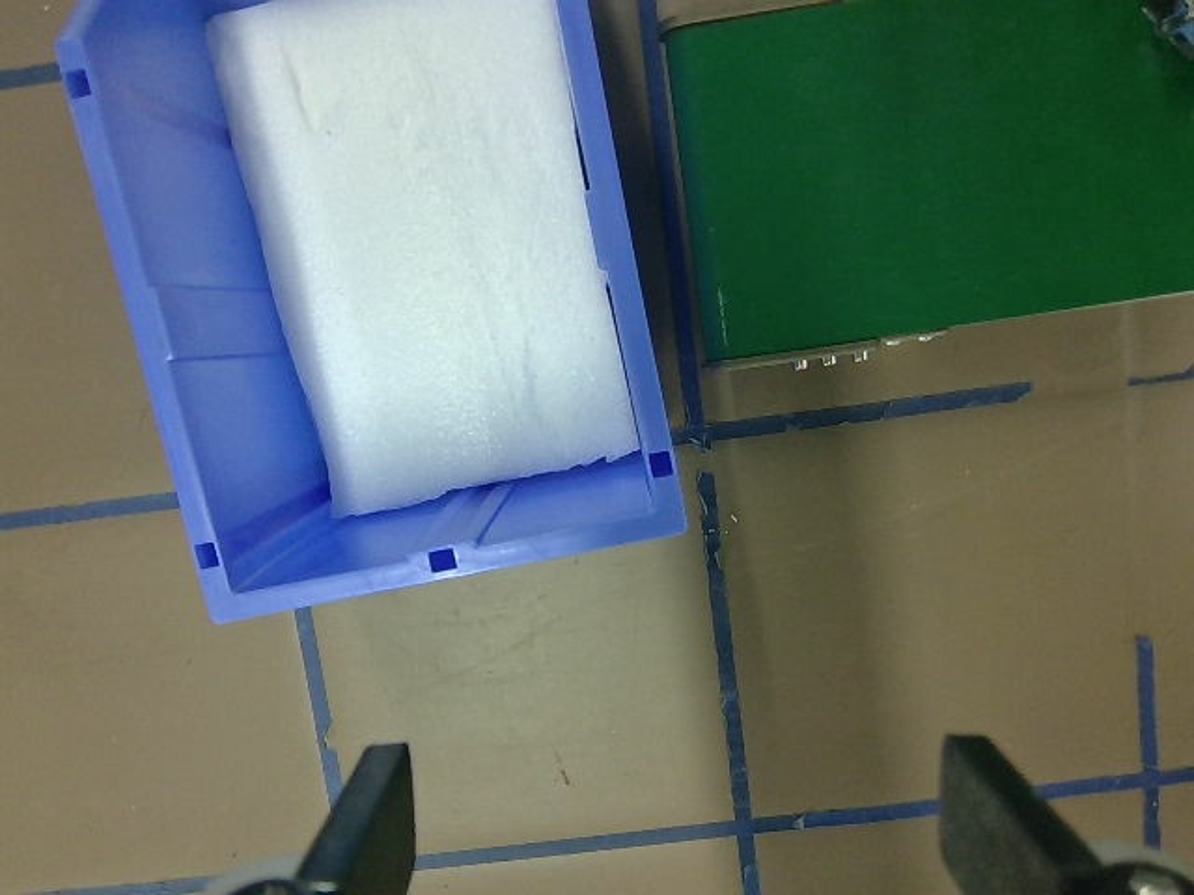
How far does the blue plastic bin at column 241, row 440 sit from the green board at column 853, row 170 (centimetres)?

30.2 centimetres

